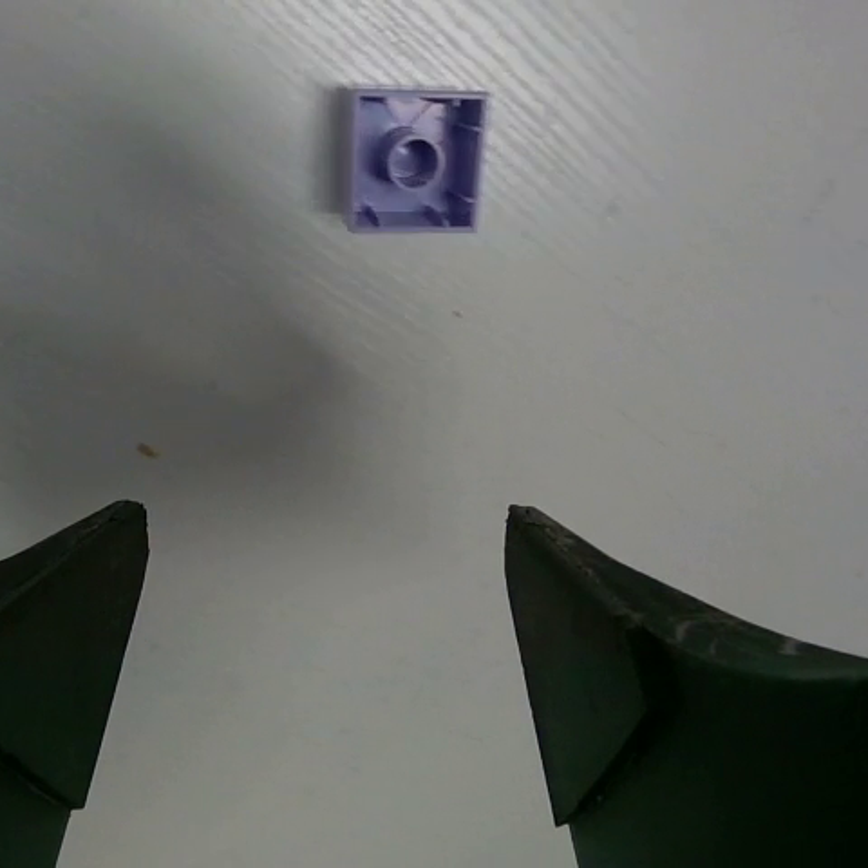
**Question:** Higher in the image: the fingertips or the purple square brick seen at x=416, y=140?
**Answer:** the purple square brick seen at x=416, y=140

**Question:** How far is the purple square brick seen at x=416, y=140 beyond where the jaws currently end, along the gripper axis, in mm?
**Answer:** 76

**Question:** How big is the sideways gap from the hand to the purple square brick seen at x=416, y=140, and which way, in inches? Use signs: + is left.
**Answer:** -0.8

